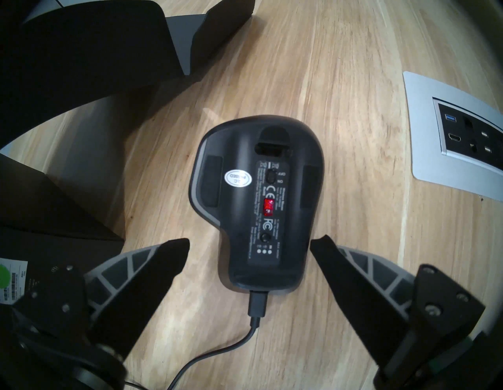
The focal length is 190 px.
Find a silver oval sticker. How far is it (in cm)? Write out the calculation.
Pixel: (236, 177)
Edges: (224, 178), (251, 178)
Size in the image = 251 - 224 = 27 px
True size ≈ 1.6 cm
Depth = focal length * true size / size in the image = 190 * 1.6 / 27 = 11.3 cm
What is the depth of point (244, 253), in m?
0.111
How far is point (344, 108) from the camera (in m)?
0.164
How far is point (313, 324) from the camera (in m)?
0.125
